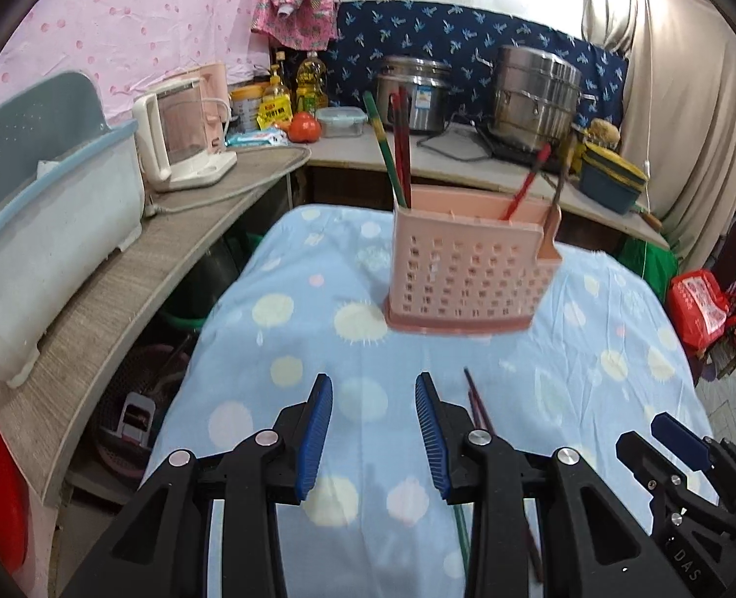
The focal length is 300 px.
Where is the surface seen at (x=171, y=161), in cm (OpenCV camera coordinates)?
(-37.3, -26.1, 43.9)

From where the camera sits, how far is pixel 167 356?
506 millimetres

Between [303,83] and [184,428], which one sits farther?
[303,83]

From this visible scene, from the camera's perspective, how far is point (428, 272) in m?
0.28

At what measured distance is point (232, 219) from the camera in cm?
41.4

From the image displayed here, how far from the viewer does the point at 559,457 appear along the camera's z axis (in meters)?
0.06

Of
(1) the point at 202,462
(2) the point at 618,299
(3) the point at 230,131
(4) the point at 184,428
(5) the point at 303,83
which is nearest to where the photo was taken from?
(1) the point at 202,462

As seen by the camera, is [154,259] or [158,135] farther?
[158,135]

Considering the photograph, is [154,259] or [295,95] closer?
[154,259]

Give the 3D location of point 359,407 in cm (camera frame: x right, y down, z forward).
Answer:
(-0.8, 10.1, 26.9)

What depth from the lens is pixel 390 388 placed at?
28.4 centimetres

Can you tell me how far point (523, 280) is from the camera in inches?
11.09

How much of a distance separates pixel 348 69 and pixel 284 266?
1.04 metres

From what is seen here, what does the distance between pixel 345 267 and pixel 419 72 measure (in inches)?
28.57

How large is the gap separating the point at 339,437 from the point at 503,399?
0.550 feet

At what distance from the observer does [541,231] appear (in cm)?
23.8

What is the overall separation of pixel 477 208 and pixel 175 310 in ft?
2.00

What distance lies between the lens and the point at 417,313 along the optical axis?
0.32 m

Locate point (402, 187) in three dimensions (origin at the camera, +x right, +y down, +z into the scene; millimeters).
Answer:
(33, -106, 271)

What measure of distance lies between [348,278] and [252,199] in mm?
225

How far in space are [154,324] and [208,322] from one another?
345mm

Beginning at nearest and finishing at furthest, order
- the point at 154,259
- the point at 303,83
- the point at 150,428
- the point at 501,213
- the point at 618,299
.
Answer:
the point at 501,213, the point at 154,259, the point at 618,299, the point at 150,428, the point at 303,83

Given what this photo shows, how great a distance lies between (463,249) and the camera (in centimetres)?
25.8
